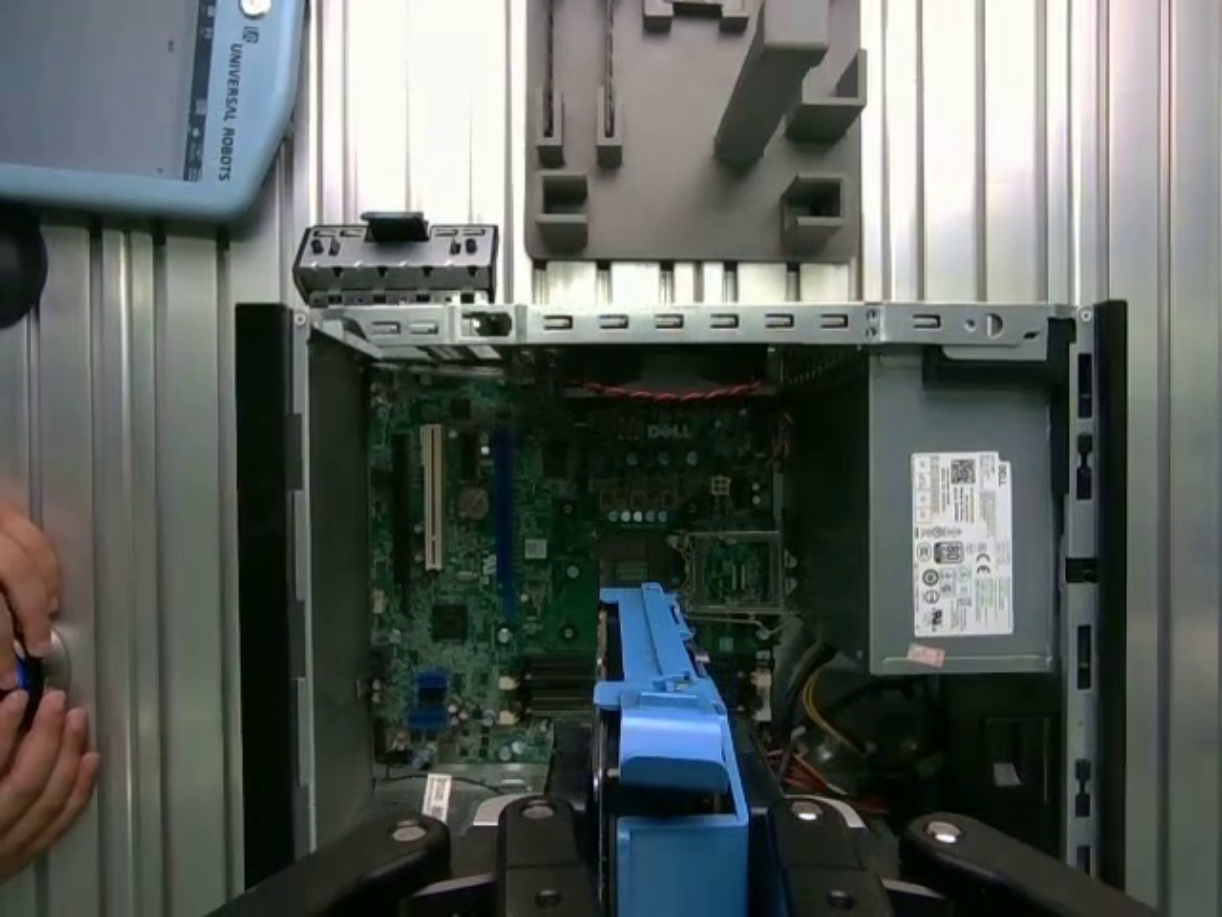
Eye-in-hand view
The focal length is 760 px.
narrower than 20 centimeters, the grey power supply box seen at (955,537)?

Yes.

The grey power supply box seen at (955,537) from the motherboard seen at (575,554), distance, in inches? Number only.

8.6

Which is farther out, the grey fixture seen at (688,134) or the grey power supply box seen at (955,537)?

grey fixture

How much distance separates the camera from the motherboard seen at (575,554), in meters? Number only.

0.456

